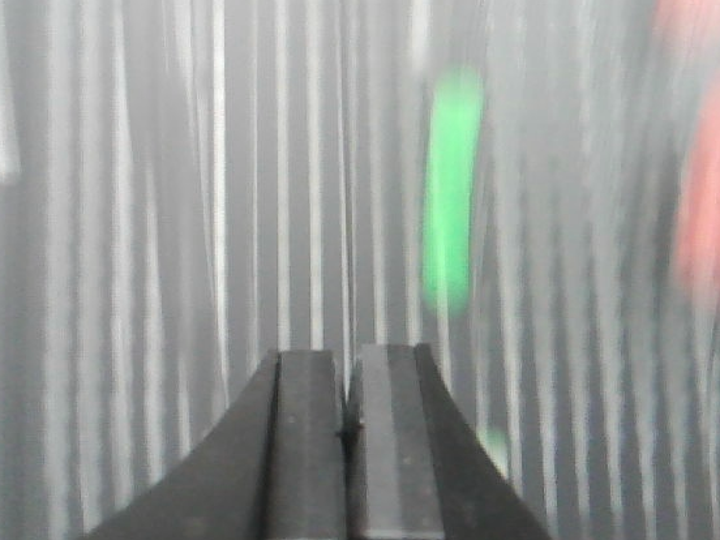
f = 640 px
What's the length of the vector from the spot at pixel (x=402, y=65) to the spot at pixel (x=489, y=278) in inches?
It comes to 4.2 in.
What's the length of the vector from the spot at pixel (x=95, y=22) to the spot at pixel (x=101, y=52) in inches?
It comes to 0.5 in.
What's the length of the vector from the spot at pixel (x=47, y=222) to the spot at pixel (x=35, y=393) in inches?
It comes to 3.0 in.
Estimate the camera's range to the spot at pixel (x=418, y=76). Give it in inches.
11.5 in, roughly.
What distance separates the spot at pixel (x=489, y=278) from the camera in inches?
Somewhere near 12.0 in.
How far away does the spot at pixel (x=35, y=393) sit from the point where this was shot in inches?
Estimated at 11.3 in.
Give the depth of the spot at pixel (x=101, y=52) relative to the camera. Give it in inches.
The spot at pixel (x=101, y=52) sits about 11.1 in away.
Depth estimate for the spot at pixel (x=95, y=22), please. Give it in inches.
It's about 10.8 in away.
